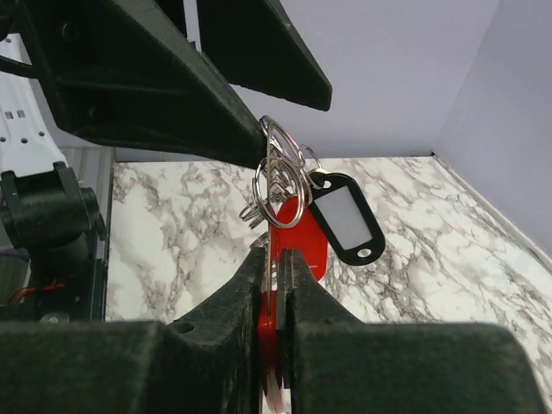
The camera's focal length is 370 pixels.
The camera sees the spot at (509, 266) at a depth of 62.1 centimeters.
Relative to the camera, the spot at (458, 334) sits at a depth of 3.3 centimeters.
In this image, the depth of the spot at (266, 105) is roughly 74.0 centimeters.
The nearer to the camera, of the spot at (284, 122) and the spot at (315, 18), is the spot at (315, 18).
